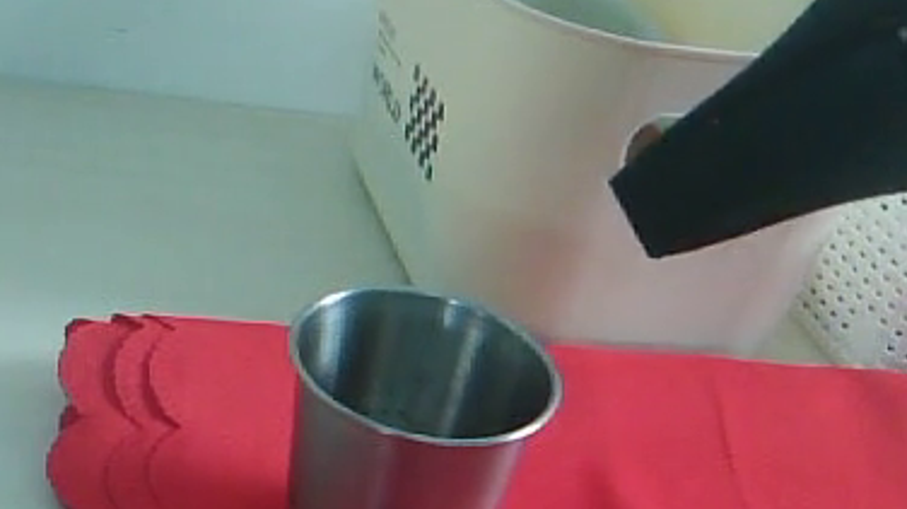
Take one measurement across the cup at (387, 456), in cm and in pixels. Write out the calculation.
Physical size: about 6.1 cm
Endpoints: (293, 453), (517, 461)
Apparent size = sqrt((517 - 293)^2 + (461 - 453)^2) = 224 px
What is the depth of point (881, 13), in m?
0.249
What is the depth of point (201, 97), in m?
0.653
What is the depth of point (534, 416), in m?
0.320
